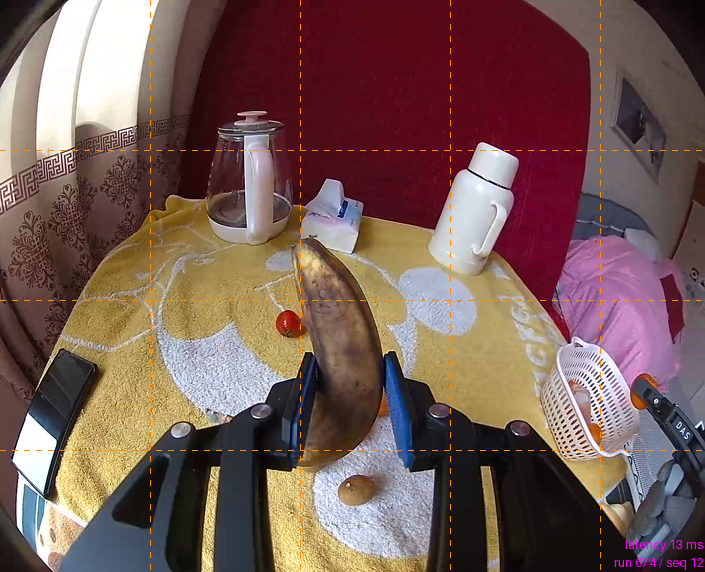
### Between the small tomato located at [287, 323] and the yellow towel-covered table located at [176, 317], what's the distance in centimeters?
13.4 cm

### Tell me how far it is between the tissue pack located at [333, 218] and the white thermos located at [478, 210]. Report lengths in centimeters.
25.0 cm

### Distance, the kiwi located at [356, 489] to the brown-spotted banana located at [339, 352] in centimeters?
13.2 cm

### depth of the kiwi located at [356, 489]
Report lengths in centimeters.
16.2 cm

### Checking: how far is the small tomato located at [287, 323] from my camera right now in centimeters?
28.3 cm

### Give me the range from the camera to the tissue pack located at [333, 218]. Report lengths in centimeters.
43.4 cm

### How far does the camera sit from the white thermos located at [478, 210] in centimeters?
41.7 cm

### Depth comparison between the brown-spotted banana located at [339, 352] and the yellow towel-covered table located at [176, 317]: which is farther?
the yellow towel-covered table

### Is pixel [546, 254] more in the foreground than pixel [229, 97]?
no

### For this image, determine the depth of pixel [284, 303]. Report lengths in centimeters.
32.9 cm

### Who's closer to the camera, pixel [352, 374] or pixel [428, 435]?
pixel [428, 435]

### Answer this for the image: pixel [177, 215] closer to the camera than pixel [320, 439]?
no

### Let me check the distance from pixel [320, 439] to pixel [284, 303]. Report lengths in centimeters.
23.2 cm

